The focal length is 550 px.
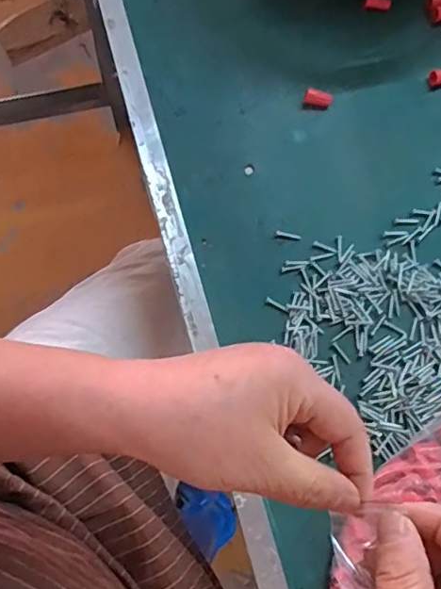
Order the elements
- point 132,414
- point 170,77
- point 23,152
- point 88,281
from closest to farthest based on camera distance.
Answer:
point 132,414, point 170,77, point 88,281, point 23,152

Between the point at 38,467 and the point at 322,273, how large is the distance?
255mm

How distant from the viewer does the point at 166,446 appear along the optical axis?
232 millimetres

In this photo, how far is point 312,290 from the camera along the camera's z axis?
0.43m

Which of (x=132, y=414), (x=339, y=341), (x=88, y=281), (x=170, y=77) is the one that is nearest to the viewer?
(x=132, y=414)

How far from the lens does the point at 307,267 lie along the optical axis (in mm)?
438

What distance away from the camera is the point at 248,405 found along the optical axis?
23.6cm

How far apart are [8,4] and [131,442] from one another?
4.606 ft

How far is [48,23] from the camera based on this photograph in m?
1.13

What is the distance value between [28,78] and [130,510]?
1198 mm

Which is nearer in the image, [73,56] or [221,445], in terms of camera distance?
[221,445]

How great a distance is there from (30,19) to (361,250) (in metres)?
0.99

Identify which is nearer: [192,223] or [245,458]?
[245,458]

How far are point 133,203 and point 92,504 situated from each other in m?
0.89

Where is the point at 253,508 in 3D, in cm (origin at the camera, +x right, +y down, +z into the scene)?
(2.3, 15.5, 40.0)

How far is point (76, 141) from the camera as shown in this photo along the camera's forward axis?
1180 mm

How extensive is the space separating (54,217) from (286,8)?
0.84 meters

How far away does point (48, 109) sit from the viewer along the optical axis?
1161mm

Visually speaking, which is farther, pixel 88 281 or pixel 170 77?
pixel 88 281

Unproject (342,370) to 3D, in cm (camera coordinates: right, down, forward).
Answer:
(9.3, 5.8, 42.3)

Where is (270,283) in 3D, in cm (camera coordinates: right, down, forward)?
(3.9, -0.9, 43.5)

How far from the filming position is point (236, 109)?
1.544ft

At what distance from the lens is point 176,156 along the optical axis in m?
0.46
